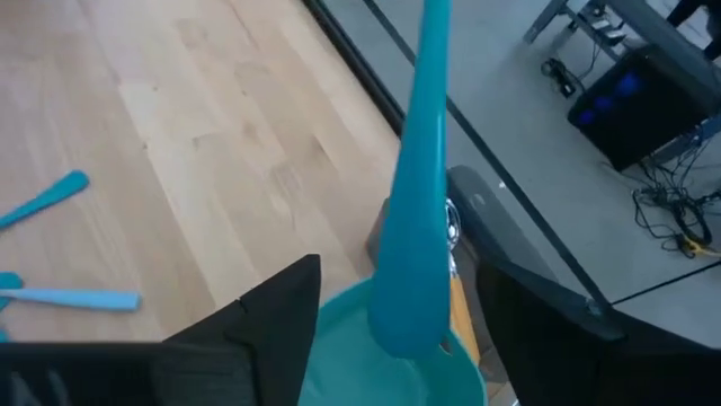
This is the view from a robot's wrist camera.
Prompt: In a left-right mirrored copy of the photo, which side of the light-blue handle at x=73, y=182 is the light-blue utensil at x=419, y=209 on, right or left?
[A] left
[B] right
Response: [A]

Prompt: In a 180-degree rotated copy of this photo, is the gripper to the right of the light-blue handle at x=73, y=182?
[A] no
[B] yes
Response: [A]

